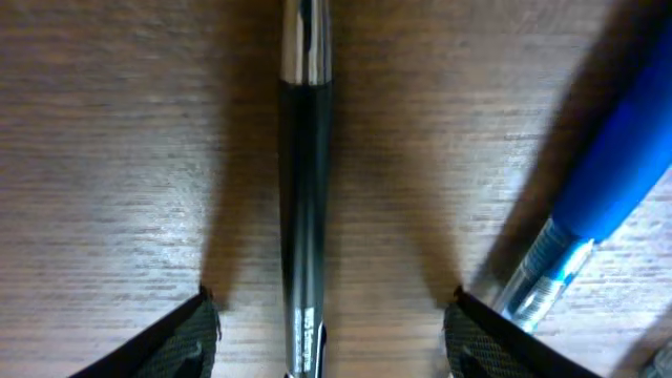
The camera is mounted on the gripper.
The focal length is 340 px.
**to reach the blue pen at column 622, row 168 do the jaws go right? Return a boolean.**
true

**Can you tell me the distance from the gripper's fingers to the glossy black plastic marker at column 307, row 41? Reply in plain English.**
The glossy black plastic marker at column 307, row 41 is located 71 millimetres from the end effector's fingertips.

